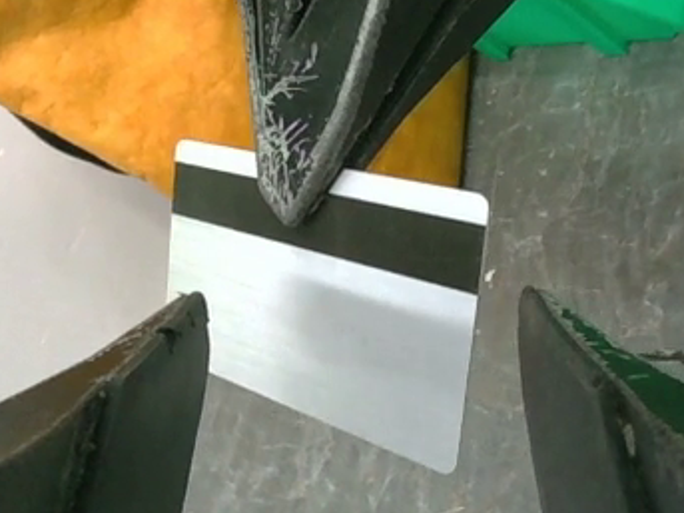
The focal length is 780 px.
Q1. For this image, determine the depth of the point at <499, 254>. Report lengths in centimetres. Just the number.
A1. 43.2

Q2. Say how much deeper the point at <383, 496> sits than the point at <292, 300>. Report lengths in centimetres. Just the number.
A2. 27.7

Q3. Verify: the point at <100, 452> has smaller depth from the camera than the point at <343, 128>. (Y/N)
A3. Y.

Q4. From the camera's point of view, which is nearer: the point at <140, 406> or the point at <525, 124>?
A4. point at <140, 406>

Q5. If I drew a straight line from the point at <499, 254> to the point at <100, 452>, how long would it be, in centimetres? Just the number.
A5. 36.1

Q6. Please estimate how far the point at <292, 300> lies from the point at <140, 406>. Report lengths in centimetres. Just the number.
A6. 6.5

